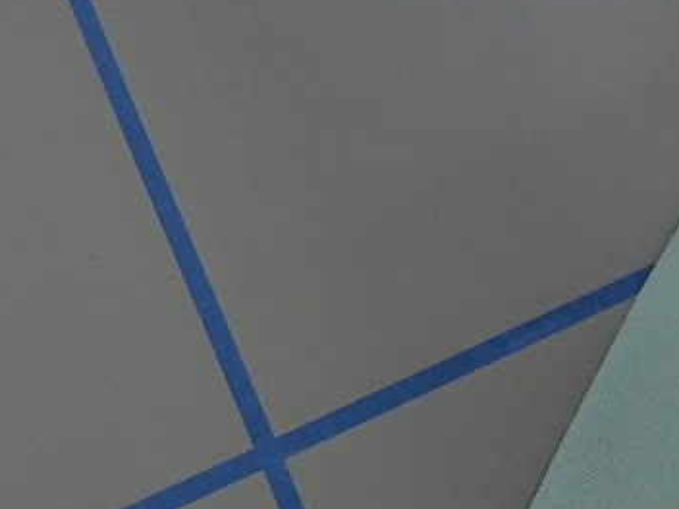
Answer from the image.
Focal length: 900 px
depth at the spot at (147, 430) = 395 millimetres
the spot at (627, 496) camera depth = 383 millimetres
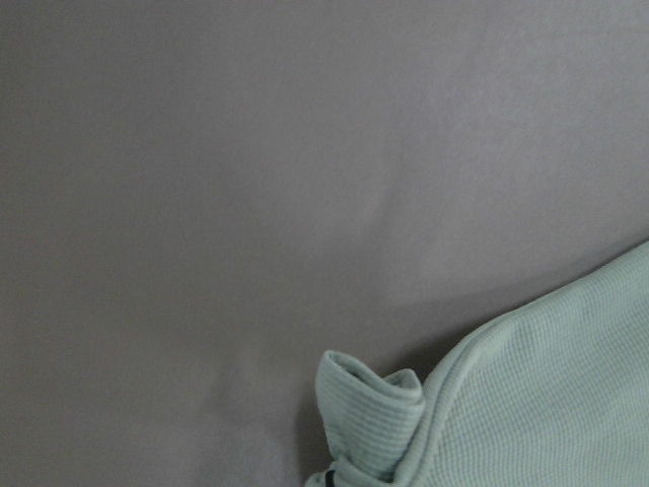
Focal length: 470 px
depth at the spot at (66, 335) = 179 millimetres
the spot at (563, 191) camera depth = 221 millimetres
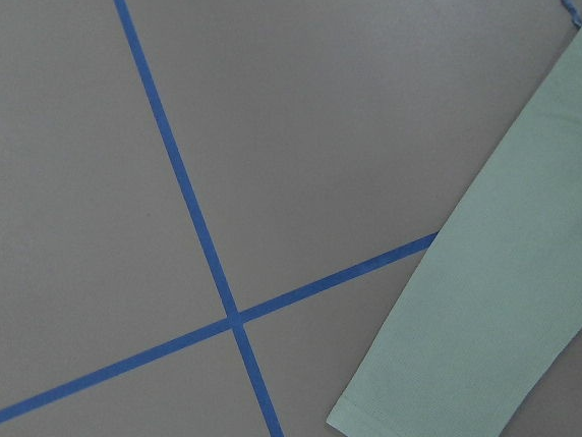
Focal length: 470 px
depth at the spot at (179, 211) = 416 millimetres
the spot at (460, 276) camera depth = 404 millimetres
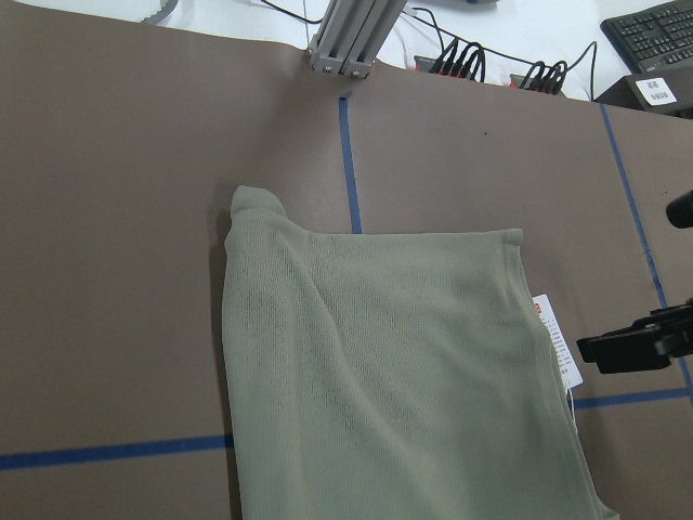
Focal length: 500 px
depth at the spot at (517, 230) = 570 millimetres
the spot at (488, 290) camera depth = 521 millimetres
